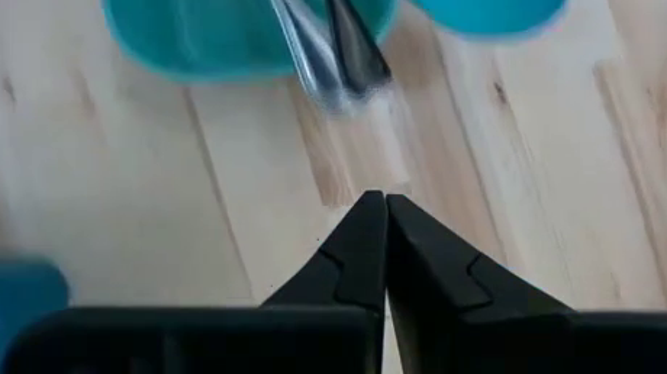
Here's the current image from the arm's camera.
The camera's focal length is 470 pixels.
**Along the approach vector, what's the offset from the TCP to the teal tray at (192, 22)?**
Roughly 12.7 centimetres.

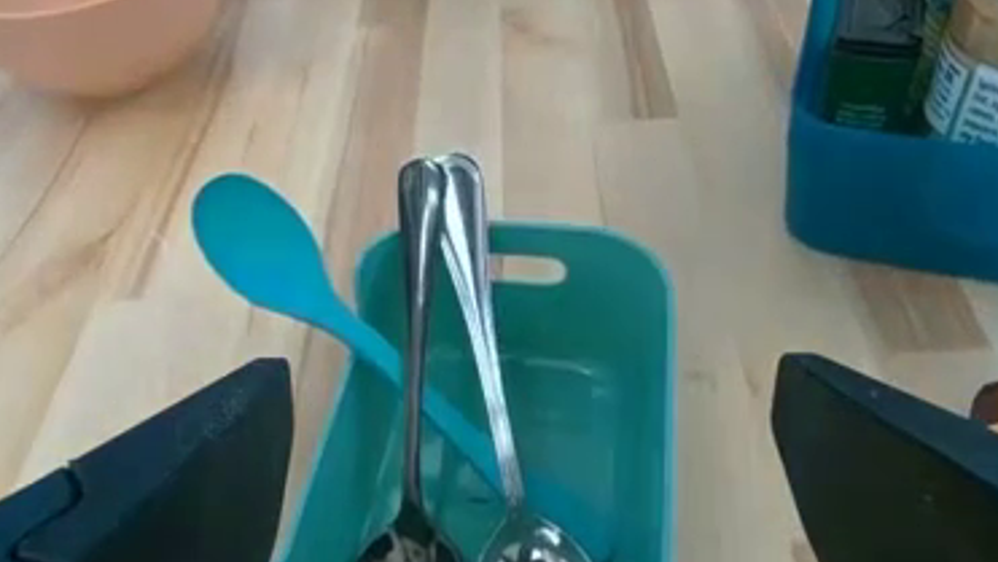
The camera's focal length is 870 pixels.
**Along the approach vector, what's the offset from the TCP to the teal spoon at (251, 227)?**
Roughly 18.7 centimetres.

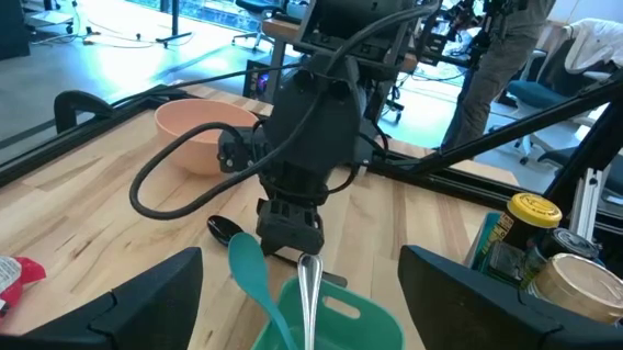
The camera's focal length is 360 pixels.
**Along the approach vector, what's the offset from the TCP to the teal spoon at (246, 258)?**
Roughly 17.6 centimetres.

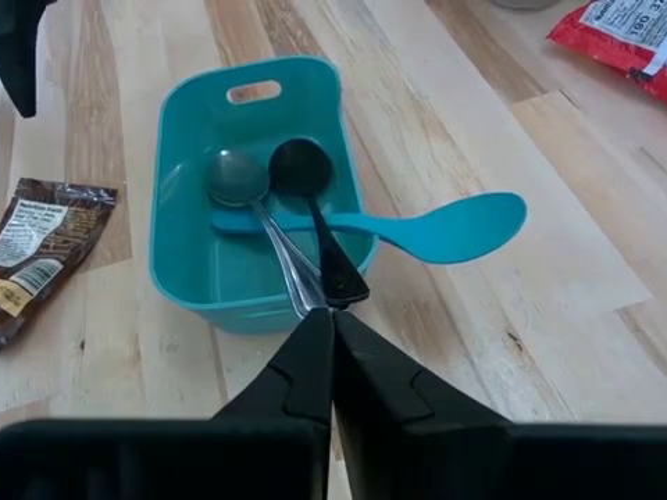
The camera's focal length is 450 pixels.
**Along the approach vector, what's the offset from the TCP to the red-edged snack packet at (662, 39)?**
Roughly 20.5 centimetres.

